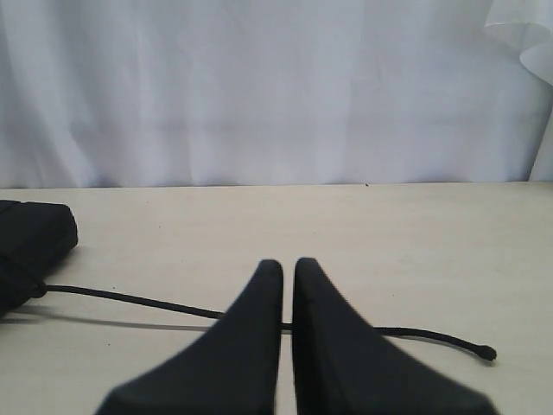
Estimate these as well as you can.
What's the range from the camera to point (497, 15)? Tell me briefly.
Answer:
Approximately 0.583 metres.
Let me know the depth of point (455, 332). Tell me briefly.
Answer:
Looks like 0.410 metres.
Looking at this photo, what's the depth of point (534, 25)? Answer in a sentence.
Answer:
It's 0.555 metres away.
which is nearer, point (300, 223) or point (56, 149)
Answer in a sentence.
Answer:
Point (300, 223) is closest.
